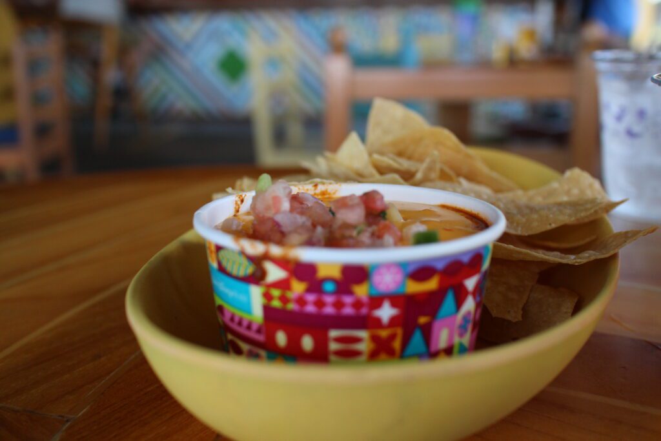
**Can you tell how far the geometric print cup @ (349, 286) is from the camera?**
Roughly 0.264 m from the viewpoint.

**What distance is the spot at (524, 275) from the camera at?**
The spot at (524, 275) sits about 0.353 m away.

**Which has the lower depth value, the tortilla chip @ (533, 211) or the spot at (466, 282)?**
The spot at (466, 282), it seems.

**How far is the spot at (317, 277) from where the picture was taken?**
Roughly 0.265 m from the viewpoint.

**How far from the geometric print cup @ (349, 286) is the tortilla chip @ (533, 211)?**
Close to 0.159 m.

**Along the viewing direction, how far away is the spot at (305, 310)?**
0.271 m.

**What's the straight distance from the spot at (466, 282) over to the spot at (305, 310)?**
0.057 m

